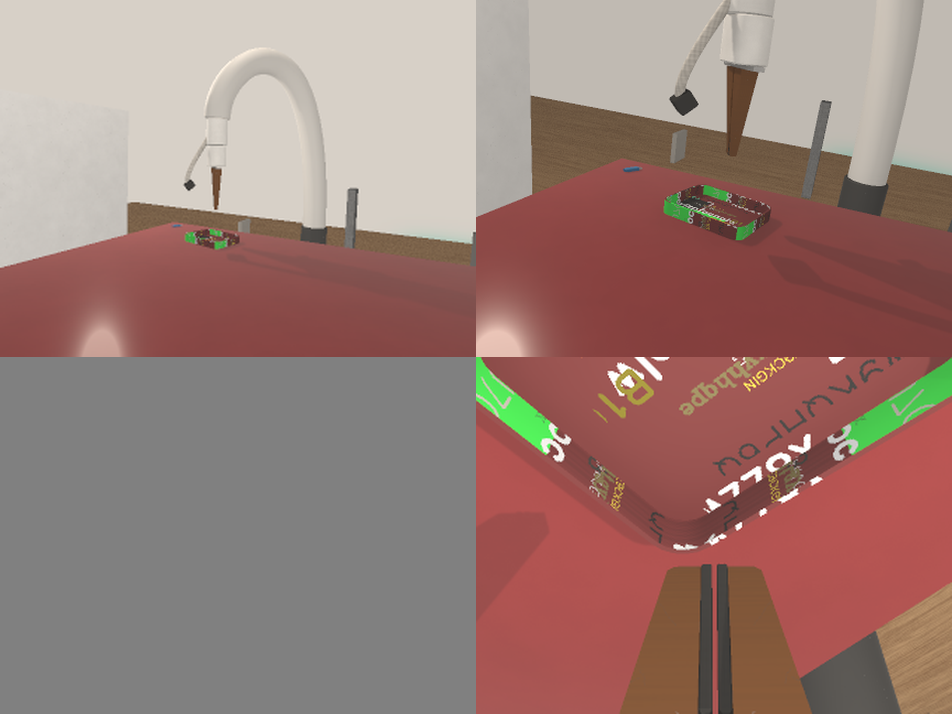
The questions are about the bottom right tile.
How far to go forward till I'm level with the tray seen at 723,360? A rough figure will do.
9 centimetres

